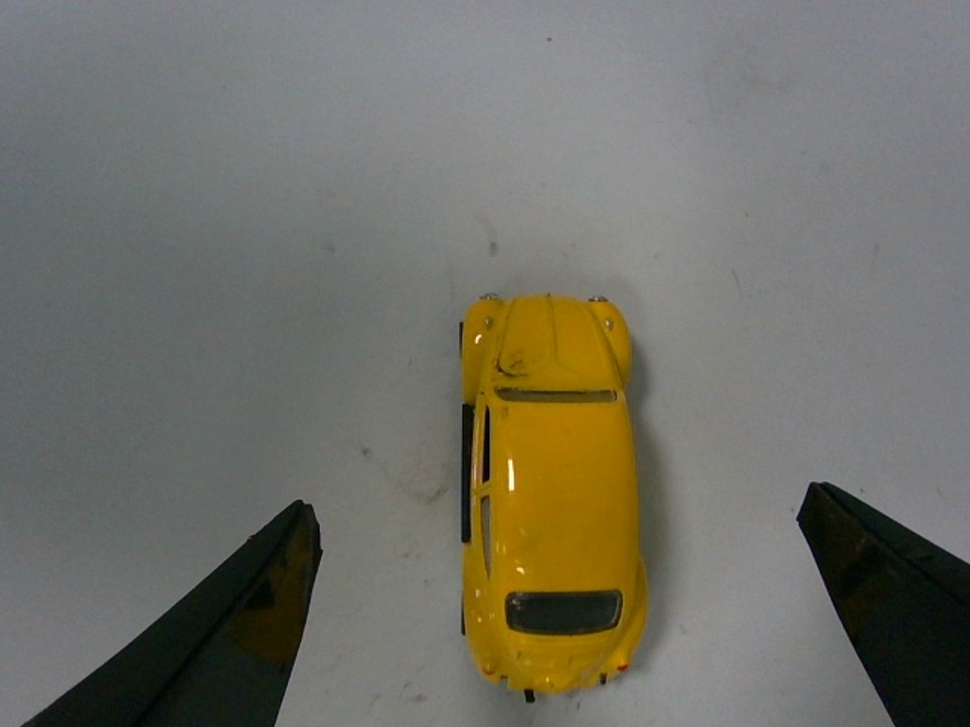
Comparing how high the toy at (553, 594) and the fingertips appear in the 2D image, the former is lower.
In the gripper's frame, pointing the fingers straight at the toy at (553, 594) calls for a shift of 0.01m to the right and 0.04m down.
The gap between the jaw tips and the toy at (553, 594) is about 0.04m.
